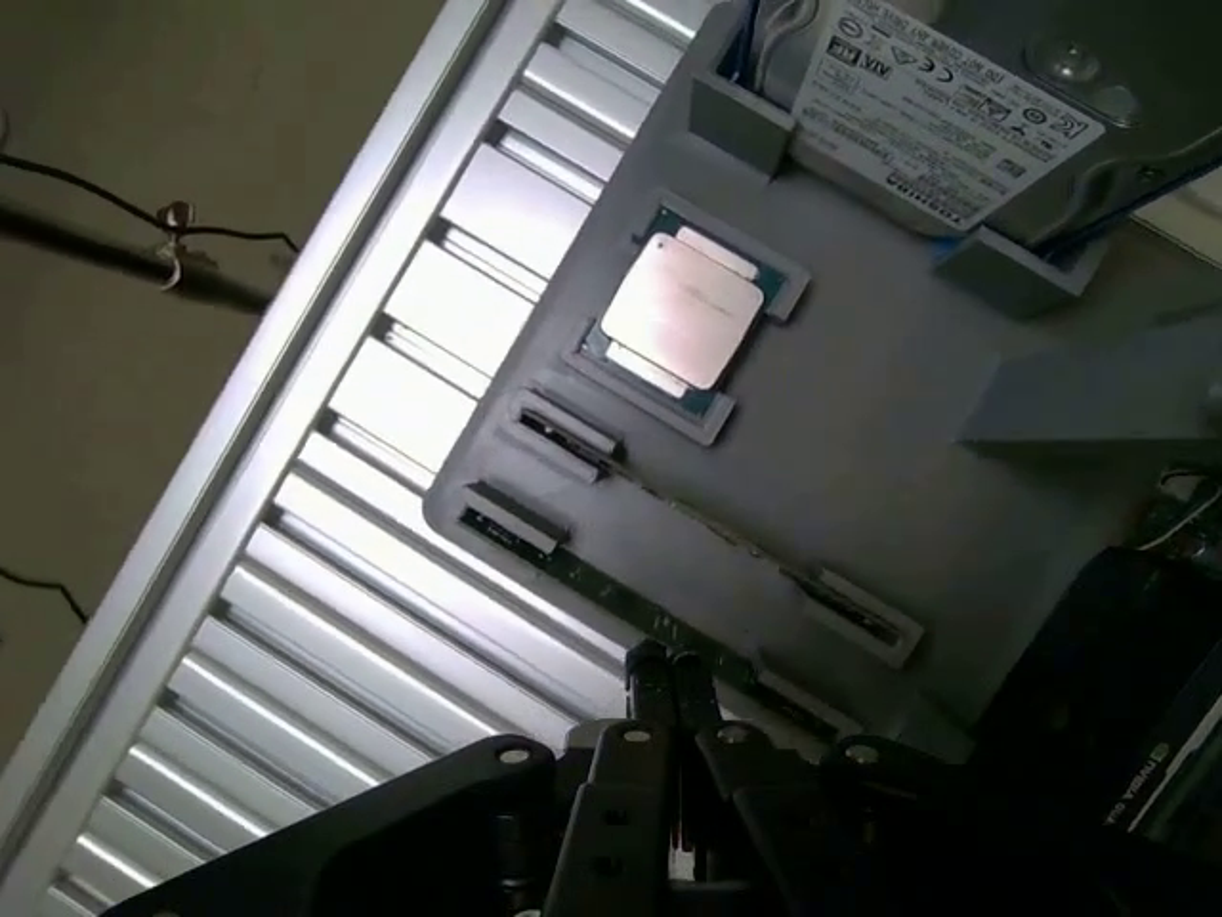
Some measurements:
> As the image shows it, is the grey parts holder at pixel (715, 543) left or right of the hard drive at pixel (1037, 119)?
left
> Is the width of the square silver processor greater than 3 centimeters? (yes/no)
yes
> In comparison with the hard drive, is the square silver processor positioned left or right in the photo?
left
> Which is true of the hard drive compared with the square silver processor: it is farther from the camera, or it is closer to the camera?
closer
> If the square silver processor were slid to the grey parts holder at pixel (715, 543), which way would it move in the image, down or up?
down
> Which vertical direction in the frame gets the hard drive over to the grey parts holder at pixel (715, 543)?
down
